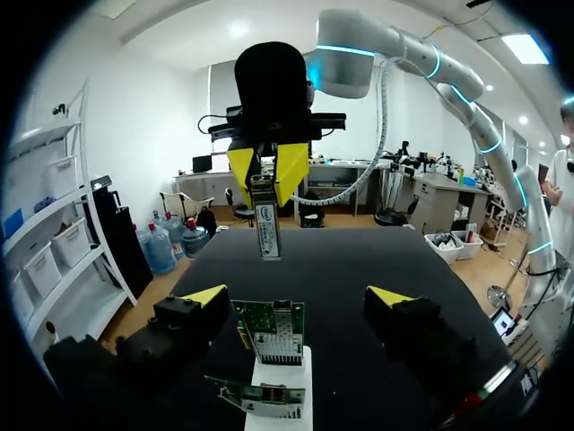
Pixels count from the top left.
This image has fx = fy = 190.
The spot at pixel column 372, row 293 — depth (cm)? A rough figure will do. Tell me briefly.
The depth is 10 cm.

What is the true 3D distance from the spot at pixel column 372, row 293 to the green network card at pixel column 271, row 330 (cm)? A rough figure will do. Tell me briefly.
12 cm

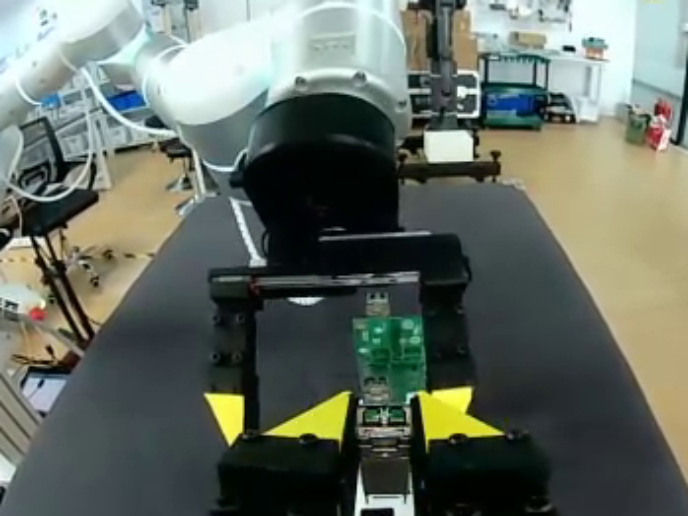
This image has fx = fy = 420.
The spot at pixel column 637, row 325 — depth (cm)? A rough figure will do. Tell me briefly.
The depth is 136 cm.

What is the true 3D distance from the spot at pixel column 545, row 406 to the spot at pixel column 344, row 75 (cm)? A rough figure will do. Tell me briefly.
35 cm

